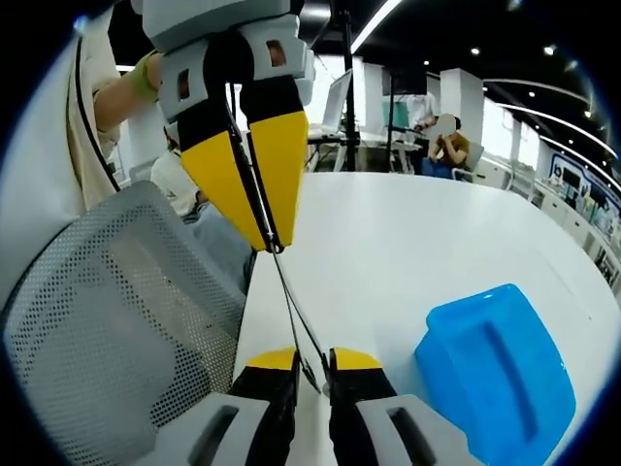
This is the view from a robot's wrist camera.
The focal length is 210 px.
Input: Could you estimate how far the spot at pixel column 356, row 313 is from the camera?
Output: Approx. 18.5 cm.
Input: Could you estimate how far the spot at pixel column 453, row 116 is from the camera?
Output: Approx. 130.3 cm.
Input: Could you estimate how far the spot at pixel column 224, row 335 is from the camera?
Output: Approx. 17.2 cm.
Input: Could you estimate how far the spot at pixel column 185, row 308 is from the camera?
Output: Approx. 15.0 cm.
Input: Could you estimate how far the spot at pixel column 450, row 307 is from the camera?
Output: Approx. 11.9 cm.
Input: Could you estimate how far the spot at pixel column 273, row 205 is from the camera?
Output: Approx. 6.8 cm.
